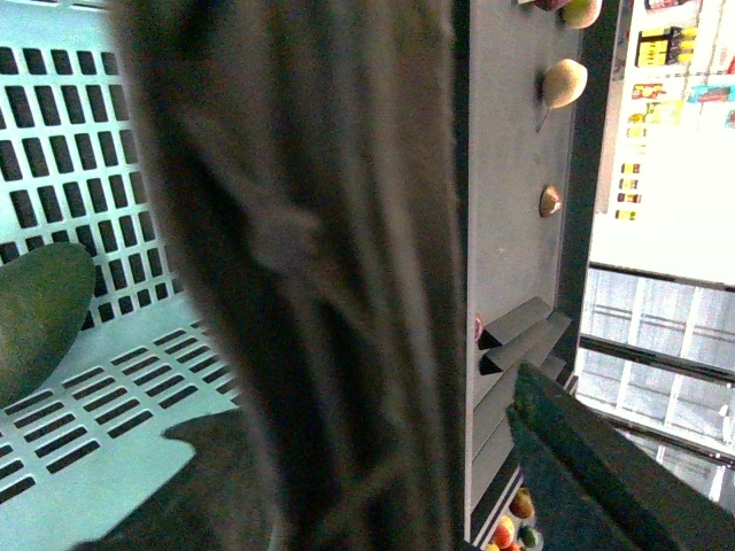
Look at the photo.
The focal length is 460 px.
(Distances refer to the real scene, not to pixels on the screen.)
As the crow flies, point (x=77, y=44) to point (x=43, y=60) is 0.9 inches.
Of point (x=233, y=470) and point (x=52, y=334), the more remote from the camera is point (x=52, y=334).
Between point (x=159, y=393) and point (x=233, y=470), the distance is 8.9 inches.
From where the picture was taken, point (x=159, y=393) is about 11.0 inches away.
